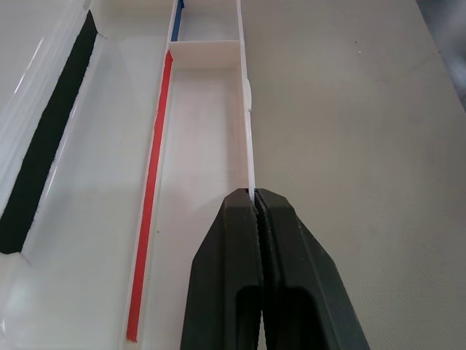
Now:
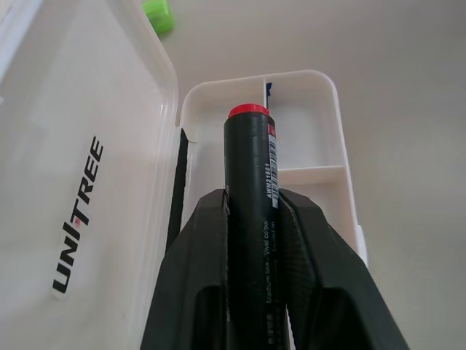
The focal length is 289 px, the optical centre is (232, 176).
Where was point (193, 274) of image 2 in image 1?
on the gripper
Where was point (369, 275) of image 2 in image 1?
on the gripper
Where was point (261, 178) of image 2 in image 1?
out of view
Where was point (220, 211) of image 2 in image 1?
on the gripper
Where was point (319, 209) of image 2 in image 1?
on the gripper
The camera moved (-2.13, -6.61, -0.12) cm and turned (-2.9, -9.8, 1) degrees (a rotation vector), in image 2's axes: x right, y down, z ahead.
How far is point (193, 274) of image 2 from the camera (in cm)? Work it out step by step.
Same point in image 1: it moves with the camera, so can't triangulate
Depth ≈ 6.0 cm
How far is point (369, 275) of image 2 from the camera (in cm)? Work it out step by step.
Same point in image 1: it moves with the camera, so can't triangulate
Depth ≈ 6.1 cm
